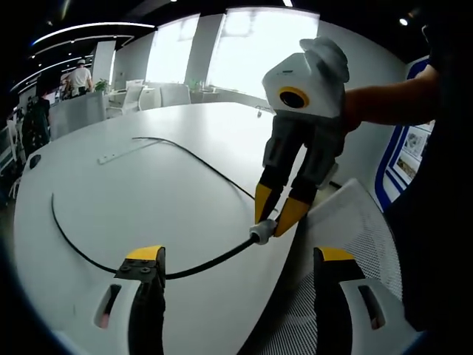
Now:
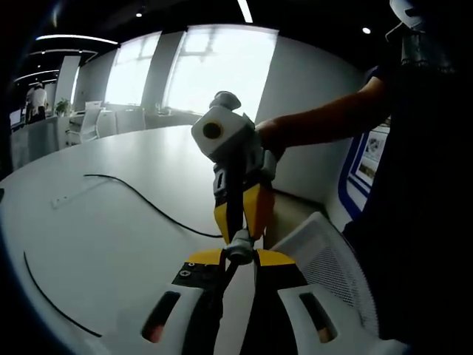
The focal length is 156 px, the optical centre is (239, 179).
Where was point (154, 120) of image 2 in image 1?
[199, 96]
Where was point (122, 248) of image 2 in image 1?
[171, 195]
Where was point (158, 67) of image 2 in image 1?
[200, 48]
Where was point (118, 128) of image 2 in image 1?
[163, 102]
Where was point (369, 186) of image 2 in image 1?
[404, 182]
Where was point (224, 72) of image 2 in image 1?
[268, 53]
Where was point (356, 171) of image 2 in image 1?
[394, 164]
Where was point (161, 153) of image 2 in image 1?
[209, 123]
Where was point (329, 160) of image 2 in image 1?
[369, 150]
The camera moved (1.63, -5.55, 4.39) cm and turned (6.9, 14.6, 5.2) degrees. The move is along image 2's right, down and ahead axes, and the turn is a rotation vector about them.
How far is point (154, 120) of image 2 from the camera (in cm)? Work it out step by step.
Same point in image 1: (199, 96)
Lens distortion: too large to triangulate
Estimated depth ≈ 209.0 cm
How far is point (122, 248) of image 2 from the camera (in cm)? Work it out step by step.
Same point in image 1: (171, 195)
Lens distortion: too large to triangulate
Estimated depth ≈ 24.1 cm
